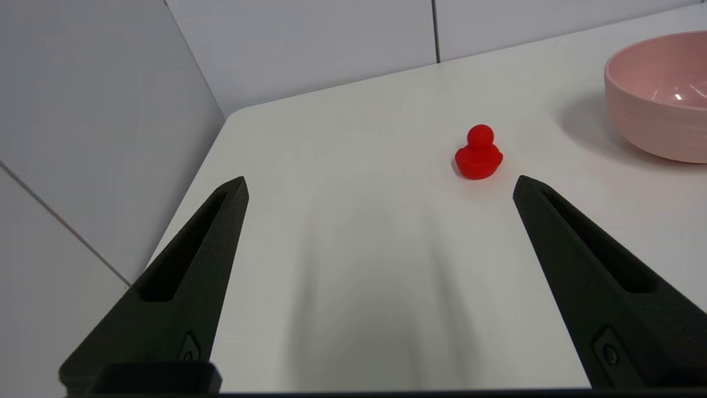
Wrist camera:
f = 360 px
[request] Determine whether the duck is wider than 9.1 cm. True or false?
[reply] false
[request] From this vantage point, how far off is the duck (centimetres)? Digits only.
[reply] 34.2
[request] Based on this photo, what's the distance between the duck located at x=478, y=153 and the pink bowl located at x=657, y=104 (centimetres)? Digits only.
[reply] 13.6
